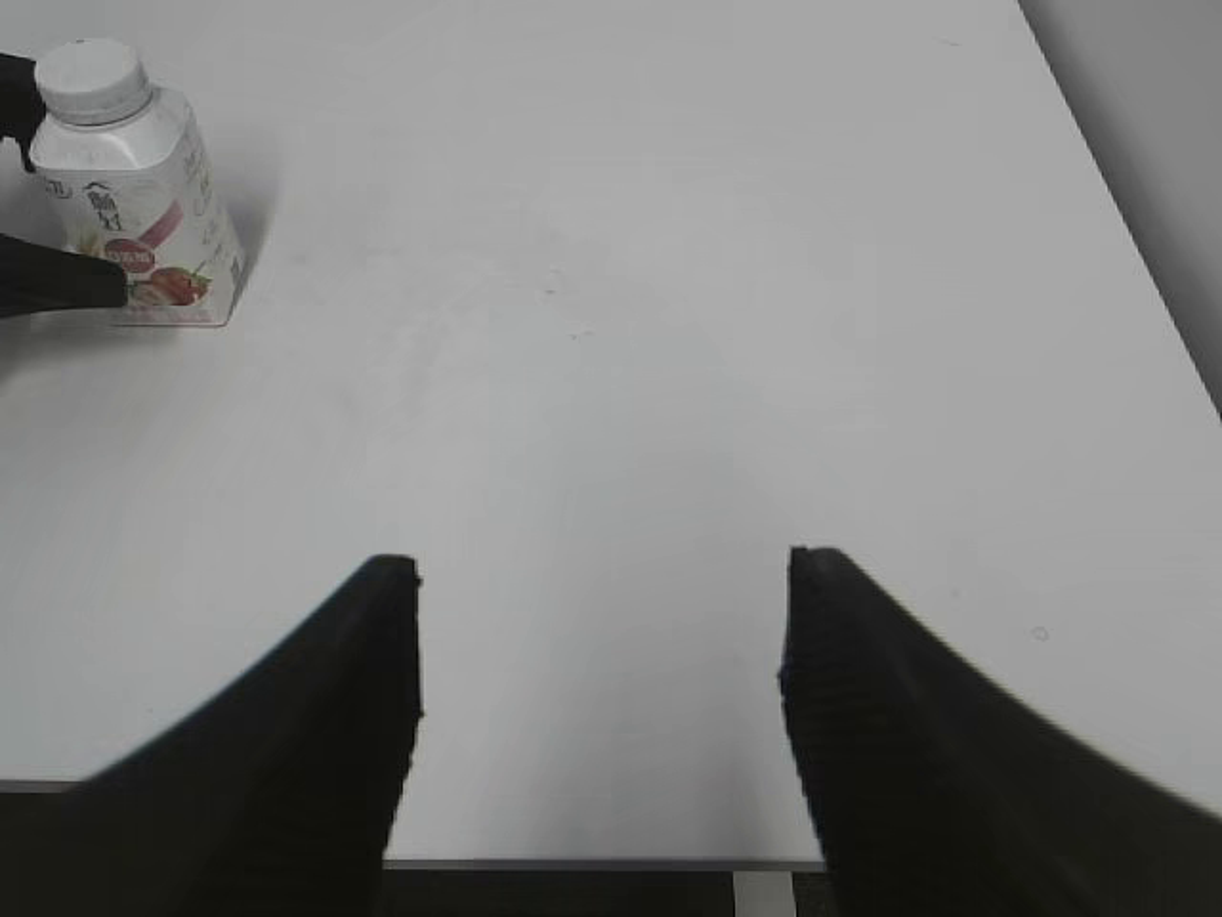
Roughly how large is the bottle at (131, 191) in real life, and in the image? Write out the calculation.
Physical size ≈ 13.0 cm
Endpoints: (78, 42), (179, 324)
Apparent size = √((179 - 78)² + (324 - 42)²) = 300 px
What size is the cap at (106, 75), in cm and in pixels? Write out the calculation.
Physical size ≈ 3.7 cm
Endpoints: (46, 102), (139, 61)
Apparent size = √((139 - 46)² + (102 - 61)²) = 102 px
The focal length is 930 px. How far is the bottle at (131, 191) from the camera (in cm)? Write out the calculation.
Depth = focal length · physical size / apparent size = 930 · 13.0 / 300 = 40.3 cm
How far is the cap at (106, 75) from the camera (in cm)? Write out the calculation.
Depth = focal length · physical size / apparent size = 930 · 3.7 / 102 = 33.7 cm
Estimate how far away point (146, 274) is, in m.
0.414
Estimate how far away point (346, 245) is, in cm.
49.1
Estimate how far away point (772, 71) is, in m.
0.602
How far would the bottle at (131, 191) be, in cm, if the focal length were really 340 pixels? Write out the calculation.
Depth = focal length · physical size / apparent size = 340 · 13.0 / 300 = 14.7 cm
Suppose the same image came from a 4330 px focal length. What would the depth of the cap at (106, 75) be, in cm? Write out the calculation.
Depth = focal length · physical size / apparent size = 4330 · 3.7 / 102 = 157.1 cm
